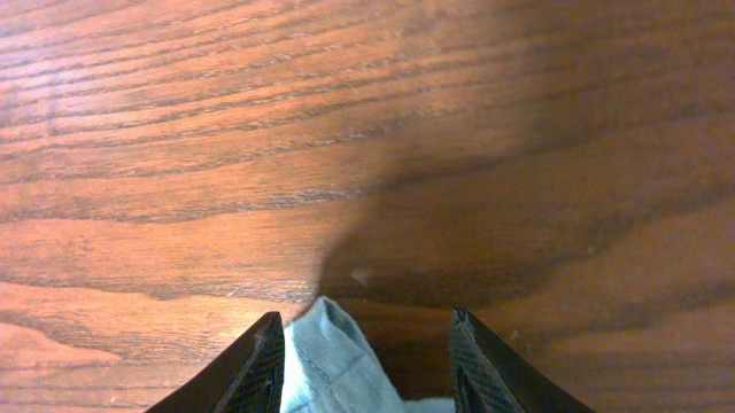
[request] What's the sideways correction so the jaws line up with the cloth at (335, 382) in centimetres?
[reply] Left: 0.8 cm
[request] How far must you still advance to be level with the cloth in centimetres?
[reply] 0.5 cm
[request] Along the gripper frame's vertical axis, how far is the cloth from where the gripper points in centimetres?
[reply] Down: 2.1 cm
